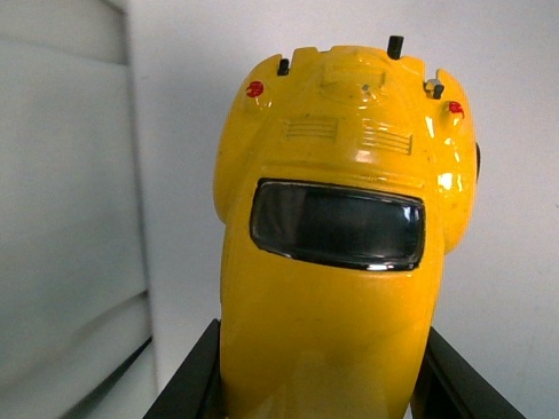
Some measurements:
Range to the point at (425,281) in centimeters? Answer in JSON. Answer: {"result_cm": 7.3}
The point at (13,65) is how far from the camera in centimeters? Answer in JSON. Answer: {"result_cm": 16.9}
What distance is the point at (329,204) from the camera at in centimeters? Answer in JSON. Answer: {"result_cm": 7.1}
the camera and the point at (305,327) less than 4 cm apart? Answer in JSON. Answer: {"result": false}
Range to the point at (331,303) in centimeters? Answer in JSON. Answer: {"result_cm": 7.1}
